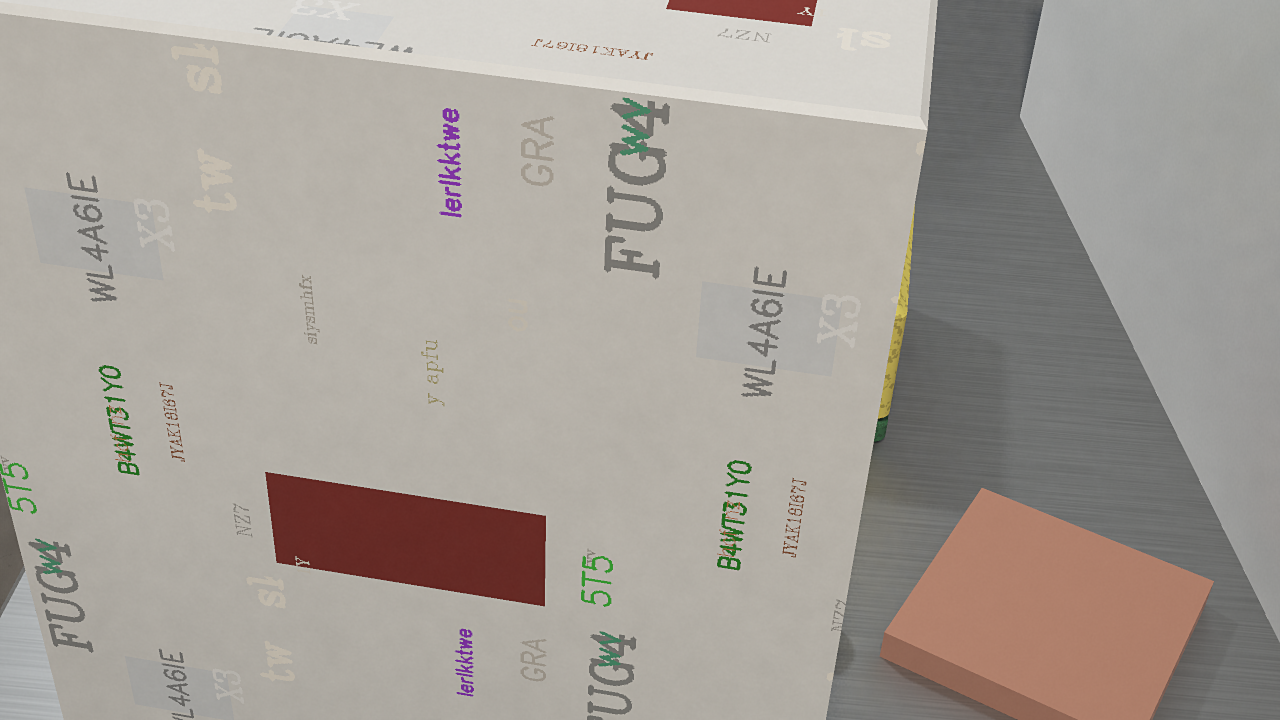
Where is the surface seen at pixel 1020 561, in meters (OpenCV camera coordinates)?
(0.079, 0.042, 0.340)

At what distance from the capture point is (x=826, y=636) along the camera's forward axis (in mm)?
187

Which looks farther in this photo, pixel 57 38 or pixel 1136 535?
pixel 1136 535

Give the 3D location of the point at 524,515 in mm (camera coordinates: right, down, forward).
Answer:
(-13, 17, 184)

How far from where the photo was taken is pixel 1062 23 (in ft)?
1.533

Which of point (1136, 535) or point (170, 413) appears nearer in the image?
point (170, 413)

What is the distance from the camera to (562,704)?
0.202 m

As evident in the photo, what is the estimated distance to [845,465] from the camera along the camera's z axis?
172 millimetres

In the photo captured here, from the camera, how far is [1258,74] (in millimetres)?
344

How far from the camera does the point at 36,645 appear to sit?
0.319 meters

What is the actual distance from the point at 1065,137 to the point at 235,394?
335 mm

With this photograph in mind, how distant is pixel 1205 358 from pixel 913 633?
10.3 cm

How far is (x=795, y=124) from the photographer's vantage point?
0.489 feet

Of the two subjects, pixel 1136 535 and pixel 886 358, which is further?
pixel 1136 535

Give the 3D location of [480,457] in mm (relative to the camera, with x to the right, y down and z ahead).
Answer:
(-18, 11, 180)

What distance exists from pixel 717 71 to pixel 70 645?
120 mm

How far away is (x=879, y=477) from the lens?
37.0 centimetres

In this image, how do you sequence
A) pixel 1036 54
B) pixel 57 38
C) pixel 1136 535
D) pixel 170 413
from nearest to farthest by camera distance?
pixel 57 38, pixel 170 413, pixel 1136 535, pixel 1036 54

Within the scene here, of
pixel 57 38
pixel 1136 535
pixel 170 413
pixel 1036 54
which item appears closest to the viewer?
pixel 57 38

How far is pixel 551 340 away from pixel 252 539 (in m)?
0.051

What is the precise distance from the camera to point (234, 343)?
0.177 m

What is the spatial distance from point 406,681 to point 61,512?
0.153ft
